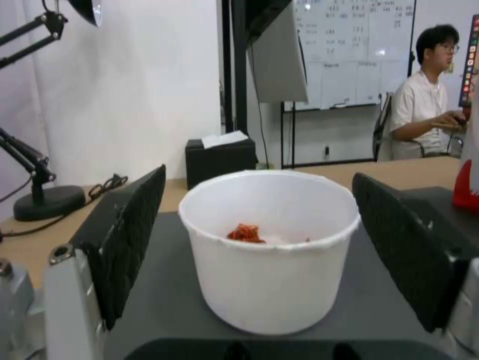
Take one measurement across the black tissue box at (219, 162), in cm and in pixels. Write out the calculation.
Real size ≈ 19.2 cm
Edges: (186, 164), (256, 160)
Apparent size = √((256 − 186)² + (164 − 160)²) = 70 px
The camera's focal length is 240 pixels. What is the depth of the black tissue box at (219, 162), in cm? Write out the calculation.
Depth = focal length × real size / apparent size = 240 × 19.2 / 70 = 65.8 cm
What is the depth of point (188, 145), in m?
0.66
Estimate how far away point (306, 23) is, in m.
2.64
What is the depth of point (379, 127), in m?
2.16
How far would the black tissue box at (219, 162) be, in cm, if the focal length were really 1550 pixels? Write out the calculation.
Depth = focal length × real size / apparent size = 1550 × 19.2 / 70 = 425.1 cm
